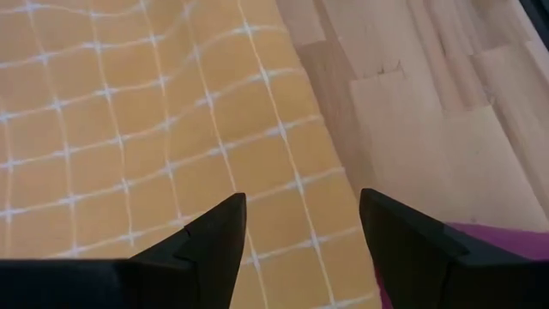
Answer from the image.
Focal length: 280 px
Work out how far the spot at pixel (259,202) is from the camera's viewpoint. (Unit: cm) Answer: 16.1 centimeters
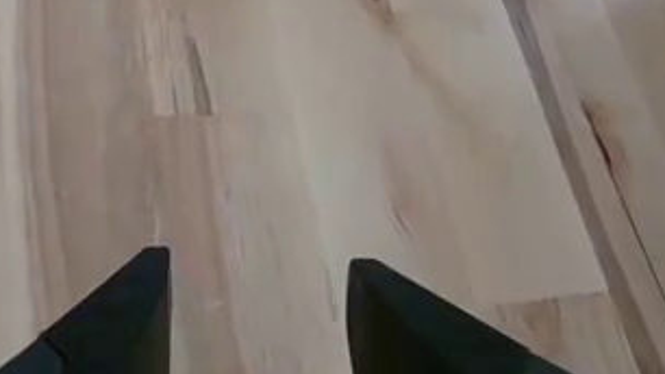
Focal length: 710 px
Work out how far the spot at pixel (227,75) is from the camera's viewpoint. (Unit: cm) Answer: 21.7 centimeters
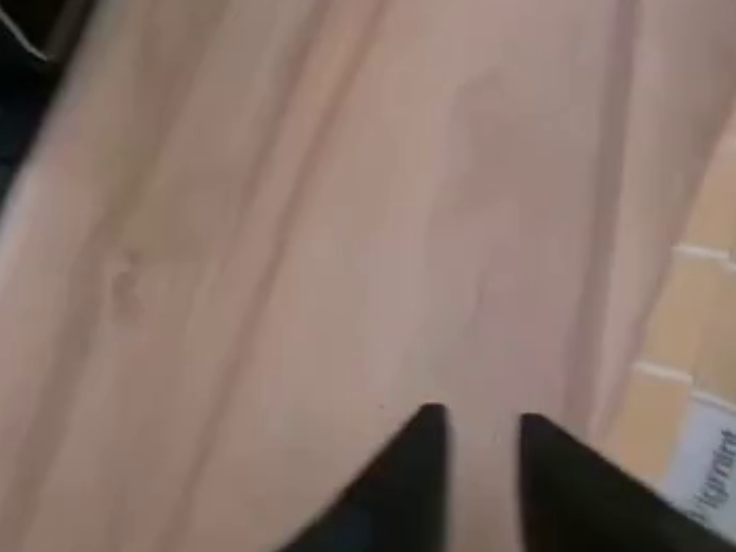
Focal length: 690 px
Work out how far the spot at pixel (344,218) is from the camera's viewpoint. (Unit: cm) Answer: 16.2 centimeters
